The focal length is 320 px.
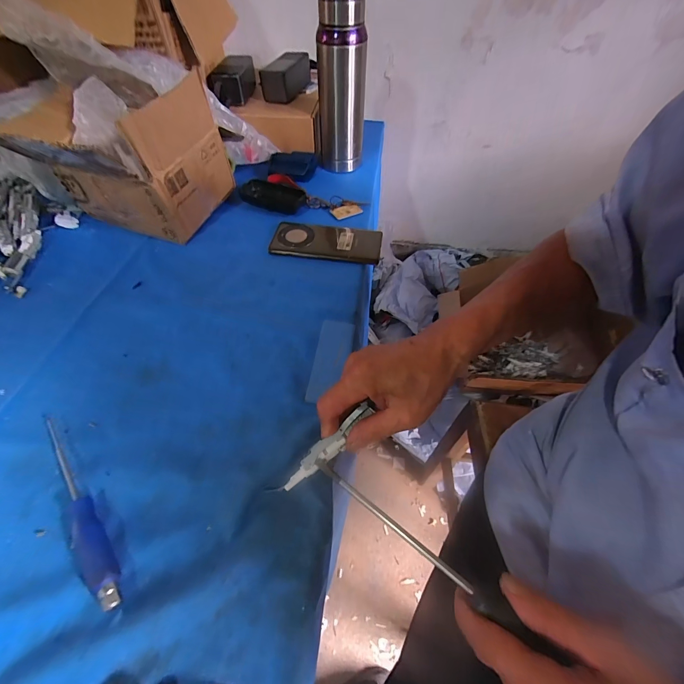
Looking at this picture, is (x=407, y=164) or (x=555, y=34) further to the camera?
(x=407, y=164)

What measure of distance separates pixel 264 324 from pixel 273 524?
8.94 inches

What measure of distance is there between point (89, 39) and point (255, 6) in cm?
42.5

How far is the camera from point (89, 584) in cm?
24.7

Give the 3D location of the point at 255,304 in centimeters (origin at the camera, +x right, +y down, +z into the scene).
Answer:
(-11.5, -5.0, 43.0)

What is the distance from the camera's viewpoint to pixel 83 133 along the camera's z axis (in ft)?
1.58

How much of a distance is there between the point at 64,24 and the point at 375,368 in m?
0.56

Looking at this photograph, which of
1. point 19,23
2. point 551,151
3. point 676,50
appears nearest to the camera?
point 19,23

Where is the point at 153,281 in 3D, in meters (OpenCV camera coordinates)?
(-0.258, -0.083, 0.445)

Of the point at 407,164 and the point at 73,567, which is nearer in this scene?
the point at 73,567

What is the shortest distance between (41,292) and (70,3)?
365 millimetres

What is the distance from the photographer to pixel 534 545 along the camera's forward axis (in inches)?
11.48

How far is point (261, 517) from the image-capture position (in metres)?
0.28

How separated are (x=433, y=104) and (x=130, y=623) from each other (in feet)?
3.17

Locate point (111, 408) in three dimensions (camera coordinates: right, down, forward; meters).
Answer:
(-0.239, 0.069, 0.336)

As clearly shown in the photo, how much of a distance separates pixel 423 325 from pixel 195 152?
759 millimetres

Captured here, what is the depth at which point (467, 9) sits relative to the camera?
0.60m

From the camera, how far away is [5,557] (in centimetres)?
26.0

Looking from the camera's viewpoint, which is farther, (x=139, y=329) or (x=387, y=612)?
(x=387, y=612)

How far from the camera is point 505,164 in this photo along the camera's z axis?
818 millimetres

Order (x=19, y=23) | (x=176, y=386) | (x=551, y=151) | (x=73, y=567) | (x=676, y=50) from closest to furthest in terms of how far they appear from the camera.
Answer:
(x=73, y=567) < (x=176, y=386) < (x=19, y=23) < (x=676, y=50) < (x=551, y=151)

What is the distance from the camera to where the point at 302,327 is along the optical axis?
0.41 metres

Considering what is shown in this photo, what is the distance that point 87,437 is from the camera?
12.52 inches
